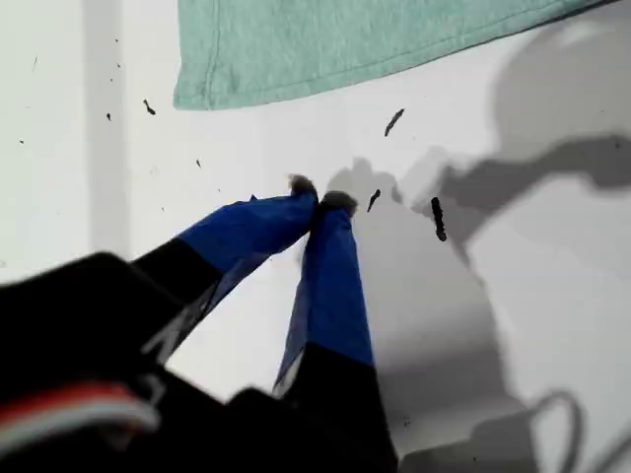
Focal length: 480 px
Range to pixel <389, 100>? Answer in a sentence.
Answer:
Along the camera's viewing axis, pixel <389, 100> is 170 millimeters out.
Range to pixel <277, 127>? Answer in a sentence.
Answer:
Along the camera's viewing axis, pixel <277, 127> is 196 millimeters out.
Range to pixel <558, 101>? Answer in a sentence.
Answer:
Along the camera's viewing axis, pixel <558, 101> is 145 millimeters out.
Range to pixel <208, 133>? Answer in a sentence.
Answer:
Along the camera's viewing axis, pixel <208, 133> is 216 millimeters out.
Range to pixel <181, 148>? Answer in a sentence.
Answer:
Along the camera's viewing axis, pixel <181, 148> is 225 millimeters out.
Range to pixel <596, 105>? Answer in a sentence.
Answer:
Along the camera's viewing axis, pixel <596, 105> is 140 millimeters out.
